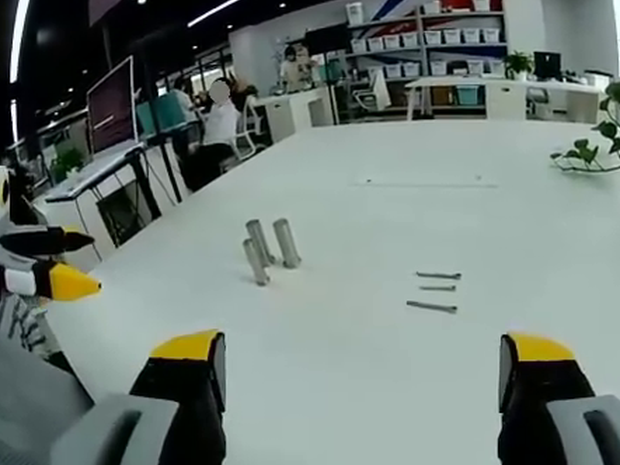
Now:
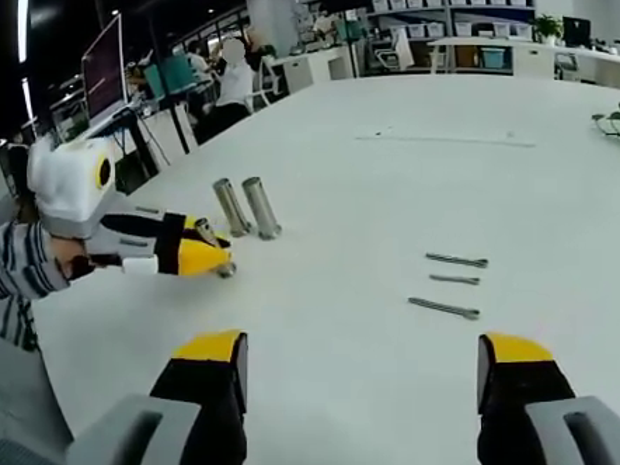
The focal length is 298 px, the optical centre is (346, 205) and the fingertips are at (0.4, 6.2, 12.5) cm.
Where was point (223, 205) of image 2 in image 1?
[254, 242]
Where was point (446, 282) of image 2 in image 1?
[432, 290]
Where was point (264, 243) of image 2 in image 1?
[288, 272]
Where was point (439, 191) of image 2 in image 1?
[421, 229]
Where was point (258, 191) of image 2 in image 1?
[286, 230]
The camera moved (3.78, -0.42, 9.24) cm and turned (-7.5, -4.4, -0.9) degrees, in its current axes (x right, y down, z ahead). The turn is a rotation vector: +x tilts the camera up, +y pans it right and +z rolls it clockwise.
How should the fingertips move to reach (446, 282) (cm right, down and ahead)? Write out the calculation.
Same point in image 1: (432, 290)
Lens distortion: too large to triangulate
Estimated depth ≈ 21.3 cm
Right of the camera ≈ 7.7 cm
Down from the camera ≈ 5.8 cm
Offset = (right, down, depth) − fingertips = (7.7, 5.8, 21.3) − (0.4, 6.2, 12.5) = (7.3, -0.4, 8.8) cm
Would the fingertips close on that exact spot? no
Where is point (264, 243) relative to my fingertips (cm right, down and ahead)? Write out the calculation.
Same point in image 1: (288, 272)
Lens distortion: small
Without the rotation = (288, 272) rotated by (7.5, 4.4, 0.9) degrees = (312, 231)
Shift in x = 312 − 264 = 48 px
Pixels from centre = 312 − 346 = -34 px
Depth = (focal length × move right − pixels from centre × move ahead) / shift = (298 × 3.78 − (-34) × 9.24) / 48 = (1126.44 − (-314.16)) / 48 = 1440.6 / 48 = 30.0 cm
Right of the camera ≈ -8.5 cm
Down from the camera ≈ 3.9 cm
Offset = (right, down, depth) − fingertips = (-8.5, 3.9, 30.0) − (0.4, 6.2, 12.5) = (-8.9, -2.3, 17.5) cm
Would the fingertips close on that exact spot? no
